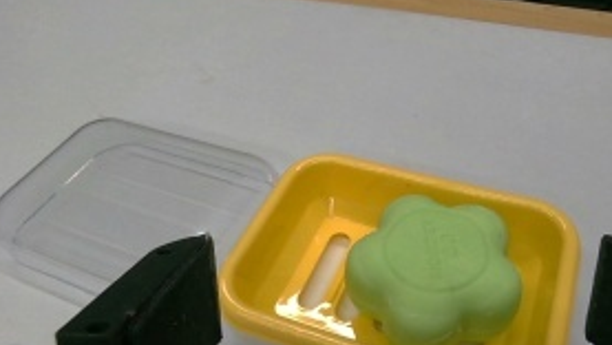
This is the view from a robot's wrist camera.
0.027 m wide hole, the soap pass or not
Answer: No.
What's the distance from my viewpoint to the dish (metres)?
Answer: ~0.206 m.
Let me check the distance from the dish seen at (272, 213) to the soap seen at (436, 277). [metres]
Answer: ~0.079 m.
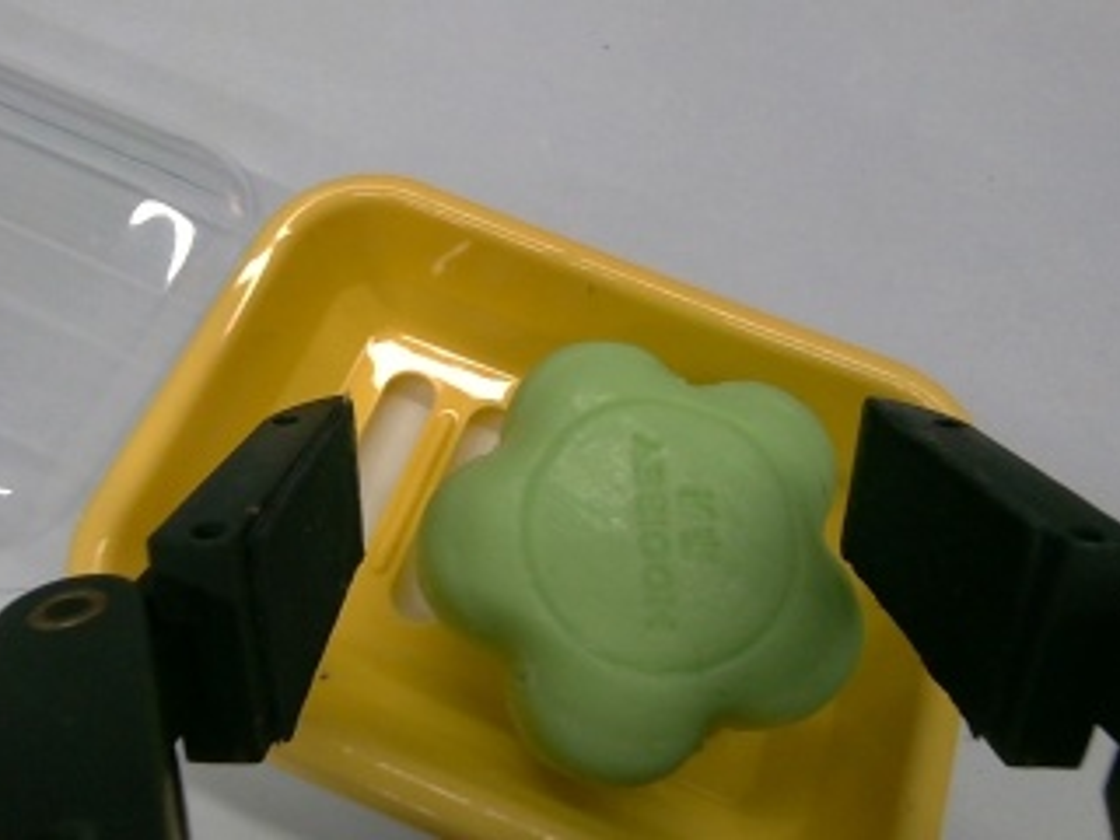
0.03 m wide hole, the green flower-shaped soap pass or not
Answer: No.
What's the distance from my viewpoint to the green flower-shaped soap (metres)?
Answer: ~0.101 m.
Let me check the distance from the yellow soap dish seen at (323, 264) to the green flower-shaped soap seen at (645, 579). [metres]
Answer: ~0.080 m.
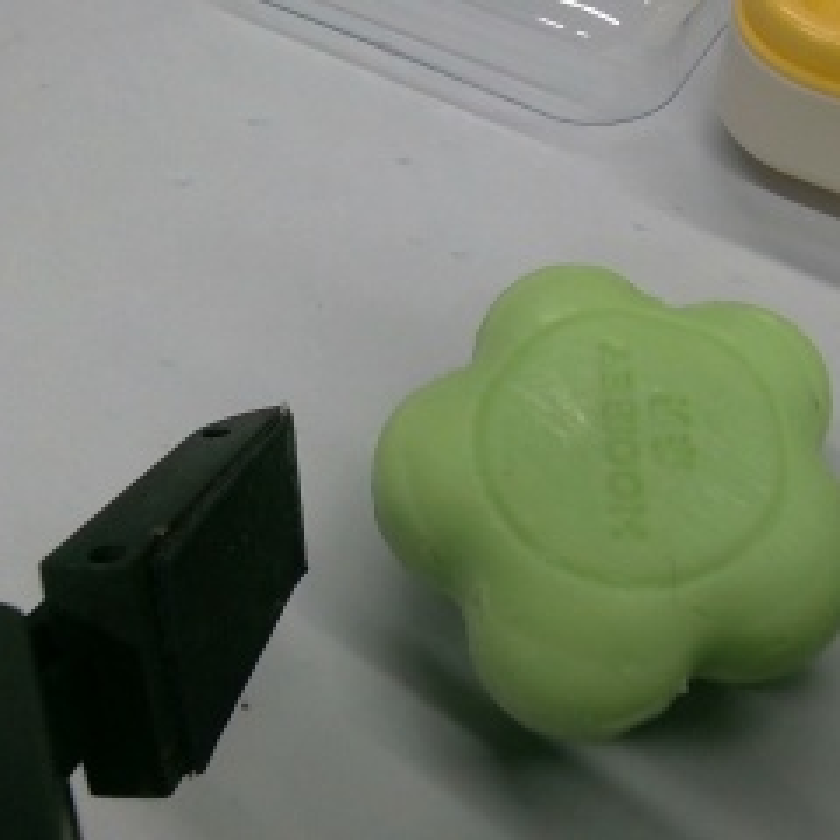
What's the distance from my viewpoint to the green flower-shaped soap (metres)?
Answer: ~0.089 m.
